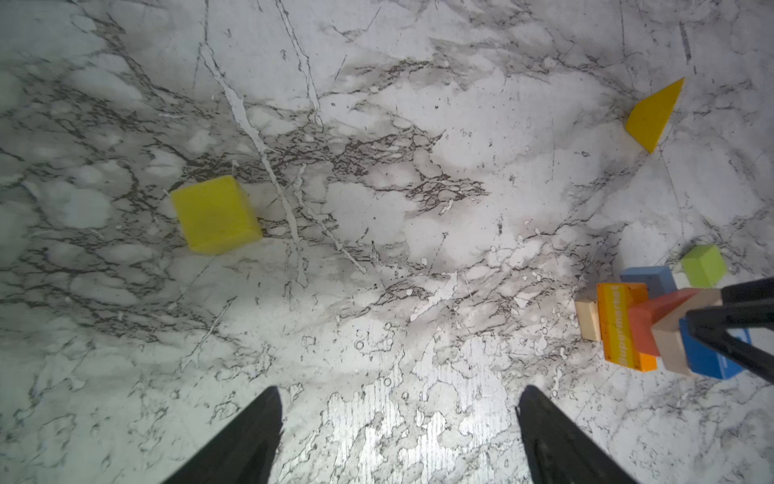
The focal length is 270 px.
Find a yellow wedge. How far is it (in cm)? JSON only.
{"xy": [653, 115], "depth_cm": 24.3}
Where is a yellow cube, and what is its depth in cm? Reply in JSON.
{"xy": [214, 214], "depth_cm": 13.9}
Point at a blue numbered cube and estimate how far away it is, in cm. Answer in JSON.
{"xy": [708, 356], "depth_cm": 14.9}
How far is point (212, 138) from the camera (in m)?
0.169
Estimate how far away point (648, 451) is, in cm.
24.1
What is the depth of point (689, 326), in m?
0.151
